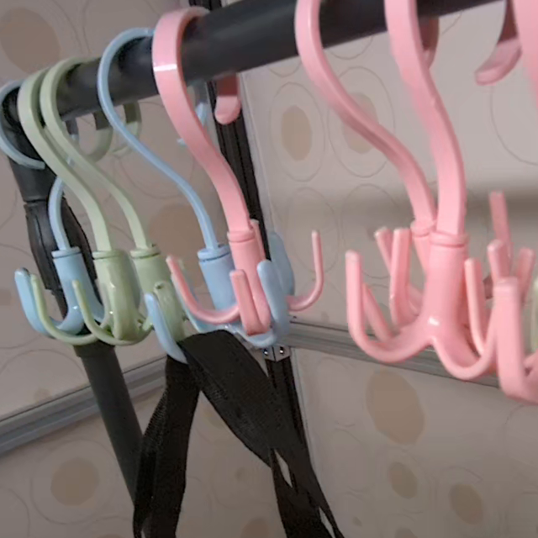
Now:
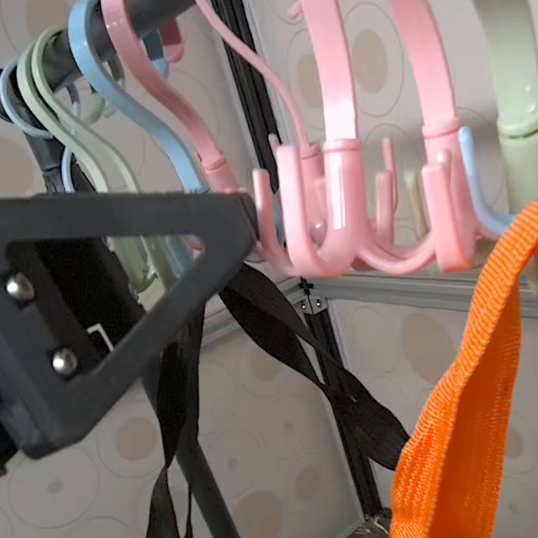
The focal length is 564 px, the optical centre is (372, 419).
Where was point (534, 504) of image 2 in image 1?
out of view
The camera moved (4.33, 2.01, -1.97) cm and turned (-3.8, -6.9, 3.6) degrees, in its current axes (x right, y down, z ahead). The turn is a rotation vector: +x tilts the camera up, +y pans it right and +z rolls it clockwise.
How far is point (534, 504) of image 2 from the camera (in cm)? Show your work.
Same point in image 1: out of view, so can't triangulate
Estimated depth ≈ 78.6 cm
